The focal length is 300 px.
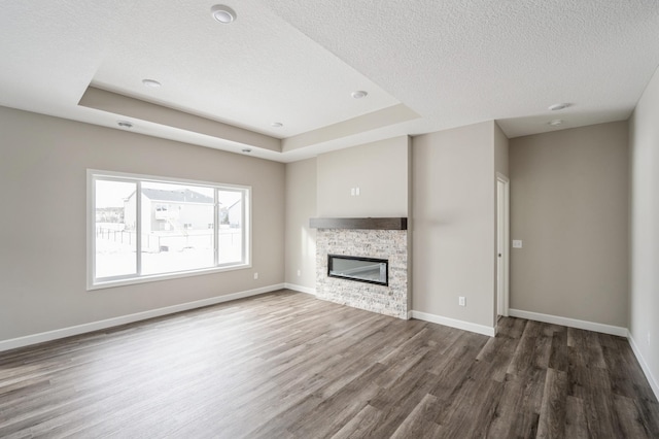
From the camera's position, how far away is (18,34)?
2115 millimetres

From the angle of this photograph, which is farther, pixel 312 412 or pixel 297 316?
pixel 297 316

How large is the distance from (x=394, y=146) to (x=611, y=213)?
9.67 ft

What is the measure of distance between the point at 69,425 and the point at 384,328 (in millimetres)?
3265

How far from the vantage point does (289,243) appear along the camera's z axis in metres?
6.46

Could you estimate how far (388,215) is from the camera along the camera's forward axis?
4.68 m

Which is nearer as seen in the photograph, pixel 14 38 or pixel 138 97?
pixel 14 38

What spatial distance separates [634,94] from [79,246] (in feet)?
21.7

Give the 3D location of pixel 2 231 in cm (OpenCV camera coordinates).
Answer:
(-371, 13, 337)

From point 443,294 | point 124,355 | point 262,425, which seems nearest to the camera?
point 262,425

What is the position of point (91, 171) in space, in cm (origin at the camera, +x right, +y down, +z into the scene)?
(-318, -64, 397)

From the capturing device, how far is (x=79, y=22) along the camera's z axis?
2.02 metres

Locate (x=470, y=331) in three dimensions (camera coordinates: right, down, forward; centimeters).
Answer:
(187, 149, 397)

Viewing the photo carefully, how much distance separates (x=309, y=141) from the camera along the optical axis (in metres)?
5.09

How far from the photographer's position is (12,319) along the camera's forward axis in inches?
135

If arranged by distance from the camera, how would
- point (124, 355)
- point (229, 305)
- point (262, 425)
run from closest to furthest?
1. point (262, 425)
2. point (124, 355)
3. point (229, 305)

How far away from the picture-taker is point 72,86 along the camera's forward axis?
2.91m

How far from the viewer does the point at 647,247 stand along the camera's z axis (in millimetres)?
2824

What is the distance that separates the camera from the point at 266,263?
243 inches

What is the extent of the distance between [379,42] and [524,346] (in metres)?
3.61

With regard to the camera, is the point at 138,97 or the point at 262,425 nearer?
the point at 262,425

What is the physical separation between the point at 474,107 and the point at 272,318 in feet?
12.7

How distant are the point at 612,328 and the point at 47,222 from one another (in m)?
7.23
